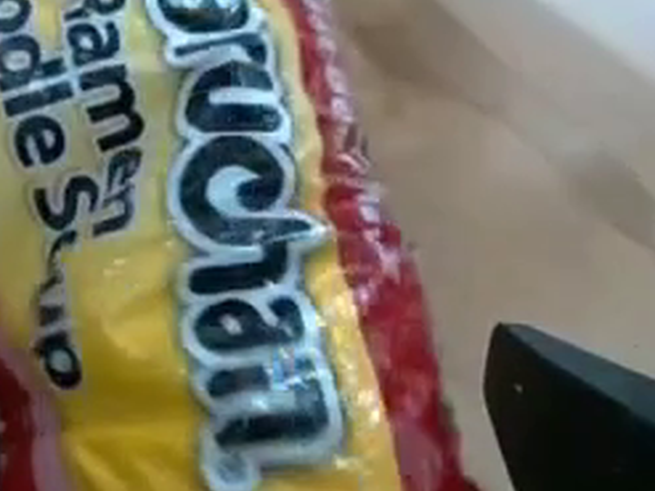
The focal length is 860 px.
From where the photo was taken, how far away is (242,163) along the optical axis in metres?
0.098

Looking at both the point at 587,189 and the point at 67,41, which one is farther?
the point at 587,189

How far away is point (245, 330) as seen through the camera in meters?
0.091

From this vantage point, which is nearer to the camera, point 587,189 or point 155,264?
point 155,264

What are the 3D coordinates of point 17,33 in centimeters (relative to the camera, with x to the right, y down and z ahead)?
(-3.8, -2.6, 10.2)

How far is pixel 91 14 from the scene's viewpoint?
0.103 meters

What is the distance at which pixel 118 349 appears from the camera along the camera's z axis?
0.289ft

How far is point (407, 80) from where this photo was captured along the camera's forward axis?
0.154 metres

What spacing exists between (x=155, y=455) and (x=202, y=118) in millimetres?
38

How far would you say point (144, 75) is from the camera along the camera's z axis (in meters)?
0.101

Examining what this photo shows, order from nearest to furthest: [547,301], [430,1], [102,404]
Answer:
1. [102,404]
2. [547,301]
3. [430,1]

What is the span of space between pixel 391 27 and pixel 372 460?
0.093 metres

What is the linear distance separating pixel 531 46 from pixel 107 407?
0.104m

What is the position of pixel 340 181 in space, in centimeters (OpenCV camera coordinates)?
(0.1, -0.7, 10.2)

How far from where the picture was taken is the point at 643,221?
143 millimetres

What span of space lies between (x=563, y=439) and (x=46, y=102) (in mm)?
68

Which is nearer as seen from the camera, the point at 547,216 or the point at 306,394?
the point at 306,394

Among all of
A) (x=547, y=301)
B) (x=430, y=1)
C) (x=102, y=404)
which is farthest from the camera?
(x=430, y=1)

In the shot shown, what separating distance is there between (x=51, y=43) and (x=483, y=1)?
88 mm

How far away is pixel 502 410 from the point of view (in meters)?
0.111

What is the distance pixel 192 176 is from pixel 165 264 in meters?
0.011

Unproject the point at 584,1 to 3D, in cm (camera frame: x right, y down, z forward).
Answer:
(4.4, -4.3, 16.3)

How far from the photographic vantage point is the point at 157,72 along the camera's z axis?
0.331 feet
